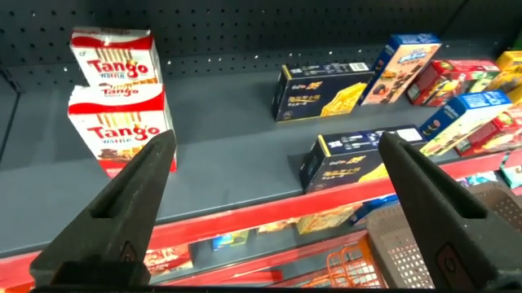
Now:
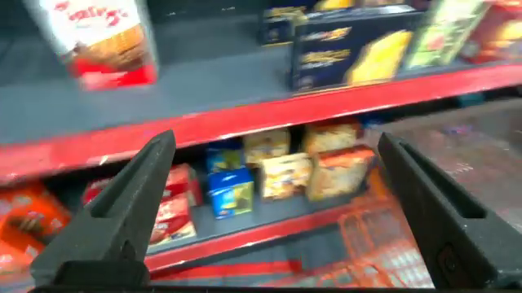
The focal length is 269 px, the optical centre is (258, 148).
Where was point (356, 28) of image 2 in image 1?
[369, 156]
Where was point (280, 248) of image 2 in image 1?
hidden
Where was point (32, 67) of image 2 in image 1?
[49, 142]
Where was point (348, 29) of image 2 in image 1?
[362, 157]
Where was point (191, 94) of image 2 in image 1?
[210, 188]
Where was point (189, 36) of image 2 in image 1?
[203, 102]
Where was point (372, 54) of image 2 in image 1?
[378, 167]
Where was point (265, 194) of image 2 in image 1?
[260, 231]
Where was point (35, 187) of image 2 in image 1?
hidden
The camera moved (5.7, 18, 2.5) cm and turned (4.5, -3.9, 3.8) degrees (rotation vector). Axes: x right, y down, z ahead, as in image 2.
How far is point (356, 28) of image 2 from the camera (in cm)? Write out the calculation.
In image 1: (369, 156)
Lens distortion: small
Without the rotation = (369, 156) rotated by (-4.5, 3.9, -3.8) degrees = (393, 170)
Parallax in y = 170 - 28 = 142 px
Pixels from centre = 170 - 148 = 22 px
Depth = (focal length · move down - pixels from centre · move ahead) / parallax = (269 · 18 - 22 · 2.5) / 142 = (4842 - 55) / 142 = 4787 / 142 = 33.7 cm
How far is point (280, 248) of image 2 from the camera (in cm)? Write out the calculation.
In image 1: hidden, so can't triangulate
Estimated depth ≈ 127.2 cm
